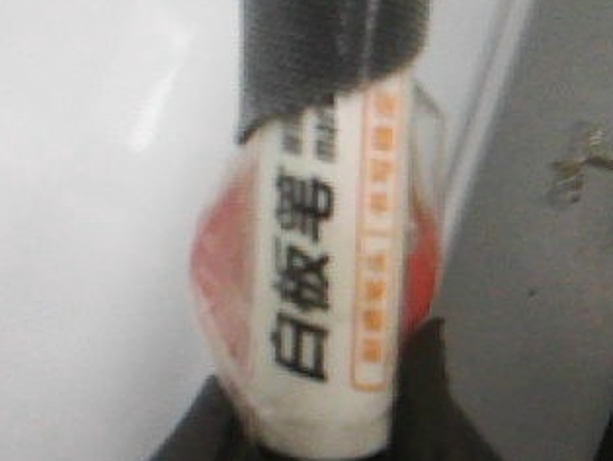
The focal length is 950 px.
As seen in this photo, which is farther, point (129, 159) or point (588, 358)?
point (588, 358)

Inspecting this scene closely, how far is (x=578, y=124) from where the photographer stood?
958mm

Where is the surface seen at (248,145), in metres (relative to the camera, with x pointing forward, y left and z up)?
(0.098, 0.006, 0.009)

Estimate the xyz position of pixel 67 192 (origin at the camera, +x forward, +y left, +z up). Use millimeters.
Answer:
(259, 64, 10)

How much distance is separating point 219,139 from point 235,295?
0.179m

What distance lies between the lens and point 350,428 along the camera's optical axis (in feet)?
0.333

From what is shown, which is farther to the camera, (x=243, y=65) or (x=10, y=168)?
(x=10, y=168)

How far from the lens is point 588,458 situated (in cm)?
93.4

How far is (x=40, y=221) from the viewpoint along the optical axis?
25.8 cm

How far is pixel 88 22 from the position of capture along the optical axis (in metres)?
0.251

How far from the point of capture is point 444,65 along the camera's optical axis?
1.168 feet

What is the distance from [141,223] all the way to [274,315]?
0.575ft

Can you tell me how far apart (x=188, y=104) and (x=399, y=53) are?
7.28 inches

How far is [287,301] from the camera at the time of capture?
0.323 feet

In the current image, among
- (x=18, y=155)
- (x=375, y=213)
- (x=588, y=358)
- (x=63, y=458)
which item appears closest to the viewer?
(x=375, y=213)

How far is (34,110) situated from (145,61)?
3.2 centimetres

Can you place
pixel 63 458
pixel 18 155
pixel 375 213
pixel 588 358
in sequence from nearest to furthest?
pixel 375 213 < pixel 18 155 < pixel 63 458 < pixel 588 358

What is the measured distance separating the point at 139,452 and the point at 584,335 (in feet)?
2.399

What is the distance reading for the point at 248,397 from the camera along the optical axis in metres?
0.105

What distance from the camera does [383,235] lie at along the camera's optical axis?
0.096m

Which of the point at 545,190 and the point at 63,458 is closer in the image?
the point at 63,458

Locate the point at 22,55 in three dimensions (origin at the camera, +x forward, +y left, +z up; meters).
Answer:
(0.247, 0.072, 0.045)
